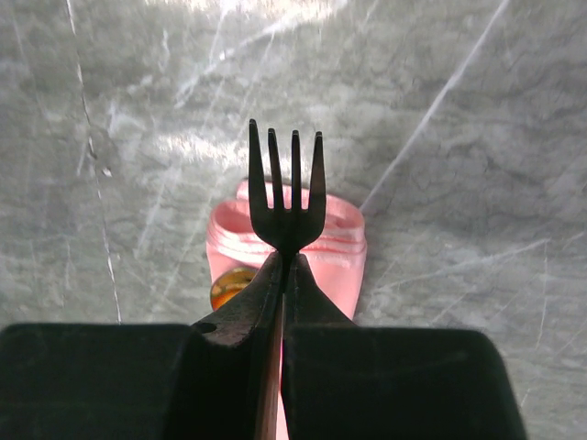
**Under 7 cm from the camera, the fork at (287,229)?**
no

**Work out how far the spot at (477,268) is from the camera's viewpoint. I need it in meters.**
about 0.190 m

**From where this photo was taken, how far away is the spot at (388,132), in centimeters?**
about 17.2 cm

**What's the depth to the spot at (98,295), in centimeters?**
about 26.9 cm

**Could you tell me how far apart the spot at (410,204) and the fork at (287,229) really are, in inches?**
about 3.1 in

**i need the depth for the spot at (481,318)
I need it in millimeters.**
about 202 mm

